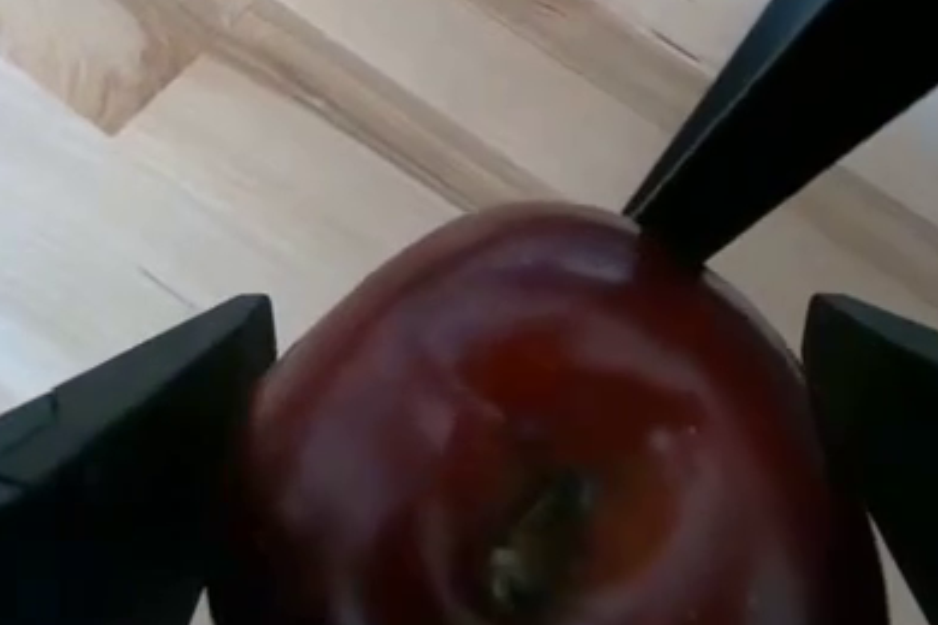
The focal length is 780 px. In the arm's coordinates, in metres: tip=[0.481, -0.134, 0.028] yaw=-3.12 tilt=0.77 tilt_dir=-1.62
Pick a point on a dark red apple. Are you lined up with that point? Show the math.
Dark red apple: pixel (535, 467)
Spot straight below the gripper: (552, 329)
Error right in the image ≈ -0.007 m
Error up in the image ≈ -0.021 m
Image right, in the arm's axes = (cos(yaw), sin(yaw)) = (cos(-3.12), sin(-3.12)) = (-1.000, -0.022)
Image up, in the arm's axes = (-sin(yaw), cos(yaw)) = (0.022, -1.000)
Move = error right × image right + error up × image up = -0.007 × (-1.000, -0.022) + (-0.021) × (0.022, -1.000) = (0.007, 0.021) m
Target = tip + move = (0.481, -0.134) + (0.007, 0.021) = (0.488, -0.113) m
Length of the move = √(0.007² + 0.021²) = 0.022 m
Lined up (within 0.02 m)? 0.022 ≥ 0.02, so no
